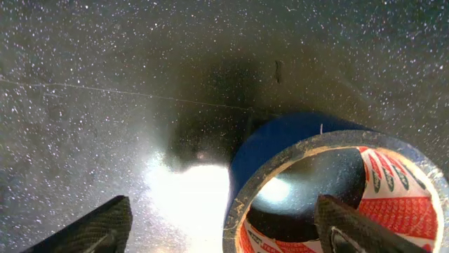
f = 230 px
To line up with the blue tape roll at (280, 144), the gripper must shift right.
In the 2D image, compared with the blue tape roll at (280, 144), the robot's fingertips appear lower.
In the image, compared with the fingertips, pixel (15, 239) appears lower.
